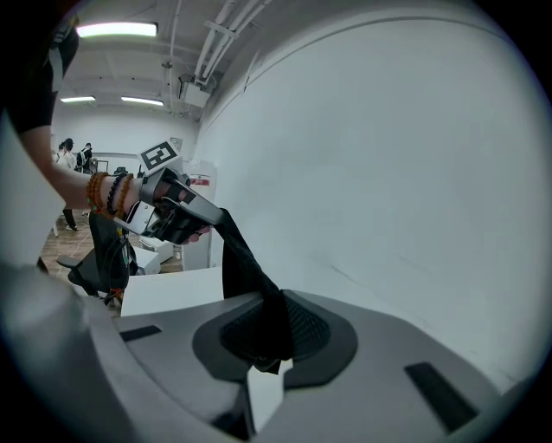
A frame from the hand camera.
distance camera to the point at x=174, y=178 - 17.2 centimetres
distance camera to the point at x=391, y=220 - 24.3 centimetres
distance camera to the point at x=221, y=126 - 137.8 centimetres
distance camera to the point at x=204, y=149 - 207.9 centimetres
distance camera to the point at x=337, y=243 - 34.3 centimetres
